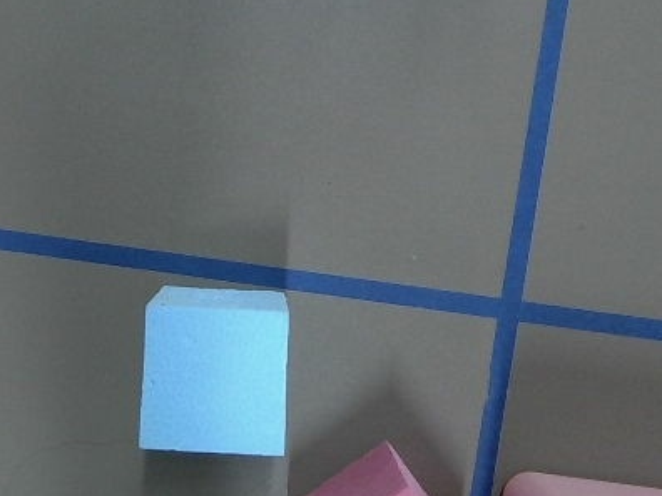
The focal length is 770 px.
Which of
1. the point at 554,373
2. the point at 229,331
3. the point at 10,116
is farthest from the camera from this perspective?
the point at 554,373

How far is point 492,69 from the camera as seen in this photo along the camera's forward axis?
37.2cm

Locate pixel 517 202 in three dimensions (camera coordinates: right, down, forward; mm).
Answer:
(89, -22, 380)

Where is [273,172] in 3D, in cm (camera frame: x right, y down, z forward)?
(-2.8, -3.6, 36.9)

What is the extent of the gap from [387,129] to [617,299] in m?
0.138

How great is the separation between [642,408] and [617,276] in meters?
0.065

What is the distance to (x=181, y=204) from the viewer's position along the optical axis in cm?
36.7

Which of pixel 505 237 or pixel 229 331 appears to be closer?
pixel 229 331

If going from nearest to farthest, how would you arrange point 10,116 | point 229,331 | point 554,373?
point 229,331, point 10,116, point 554,373

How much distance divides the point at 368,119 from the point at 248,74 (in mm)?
62

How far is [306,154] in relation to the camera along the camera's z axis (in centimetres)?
37.0

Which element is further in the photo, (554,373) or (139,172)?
(554,373)

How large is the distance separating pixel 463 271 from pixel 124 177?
0.557ft

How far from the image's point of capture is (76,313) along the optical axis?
36.8 centimetres

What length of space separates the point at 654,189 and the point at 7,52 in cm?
31.7

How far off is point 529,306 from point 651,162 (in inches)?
3.52

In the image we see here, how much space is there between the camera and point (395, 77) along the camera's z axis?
1.211ft

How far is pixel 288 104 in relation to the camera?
366 millimetres

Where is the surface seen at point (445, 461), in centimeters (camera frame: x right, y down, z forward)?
(5.5, 10.4, 38.9)

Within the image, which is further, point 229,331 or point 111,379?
point 111,379

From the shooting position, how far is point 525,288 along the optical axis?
0.384 metres

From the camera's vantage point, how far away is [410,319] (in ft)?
1.251

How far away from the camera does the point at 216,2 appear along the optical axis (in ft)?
1.178
